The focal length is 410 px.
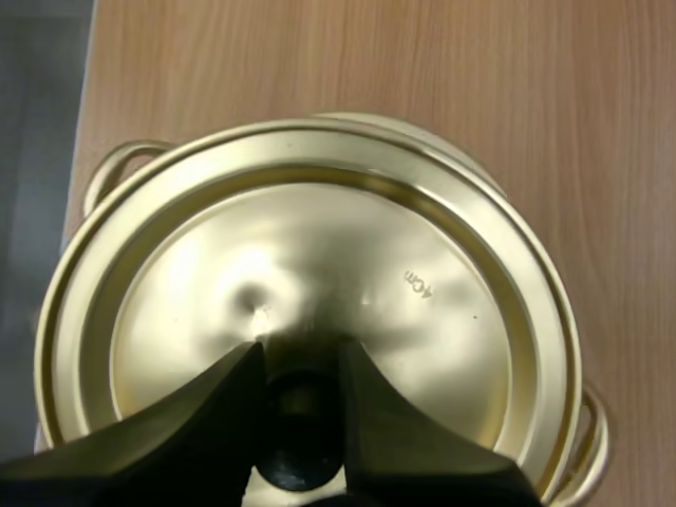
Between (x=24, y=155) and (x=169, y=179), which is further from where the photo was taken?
(x=24, y=155)

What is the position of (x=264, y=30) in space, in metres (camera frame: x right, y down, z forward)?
(-0.051, -0.140, 0.256)

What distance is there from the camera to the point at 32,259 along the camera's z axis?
1.118 m

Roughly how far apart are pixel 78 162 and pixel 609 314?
333 mm

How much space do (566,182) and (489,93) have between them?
0.220 feet

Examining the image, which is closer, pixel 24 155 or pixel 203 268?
pixel 203 268

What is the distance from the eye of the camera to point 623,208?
225 millimetres

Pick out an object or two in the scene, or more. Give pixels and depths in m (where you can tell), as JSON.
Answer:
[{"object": "gold pot", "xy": [444, 148]}, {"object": "gold lid", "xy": [316, 286], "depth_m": 0.137}]

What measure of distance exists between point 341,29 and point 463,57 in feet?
0.248

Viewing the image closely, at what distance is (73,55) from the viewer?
113.5cm

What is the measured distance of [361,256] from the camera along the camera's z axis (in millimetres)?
138

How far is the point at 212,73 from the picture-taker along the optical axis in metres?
0.258

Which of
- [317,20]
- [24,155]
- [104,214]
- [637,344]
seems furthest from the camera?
[24,155]

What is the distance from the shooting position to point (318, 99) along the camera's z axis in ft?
0.816

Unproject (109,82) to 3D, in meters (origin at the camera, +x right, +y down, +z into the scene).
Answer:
(-0.154, -0.111, 0.266)

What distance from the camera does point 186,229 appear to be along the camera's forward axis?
0.139m

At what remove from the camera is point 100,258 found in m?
0.134

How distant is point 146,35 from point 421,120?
7.39 inches
